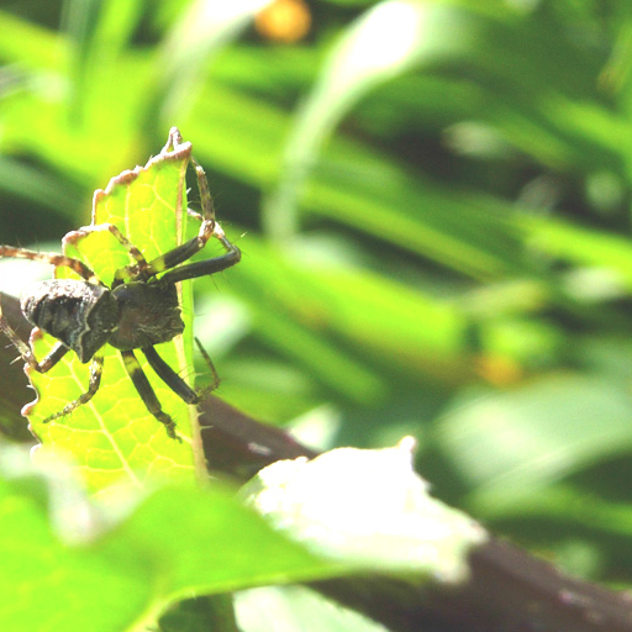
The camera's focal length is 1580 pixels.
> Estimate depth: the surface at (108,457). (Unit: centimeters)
Around 9.3 centimeters.
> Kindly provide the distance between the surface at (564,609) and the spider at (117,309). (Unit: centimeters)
~4.4 centimeters
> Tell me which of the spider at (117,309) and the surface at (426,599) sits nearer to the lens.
The surface at (426,599) is closer to the camera.
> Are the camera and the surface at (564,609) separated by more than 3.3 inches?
yep
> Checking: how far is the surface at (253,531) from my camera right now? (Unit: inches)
Estimated at 2.8 inches.
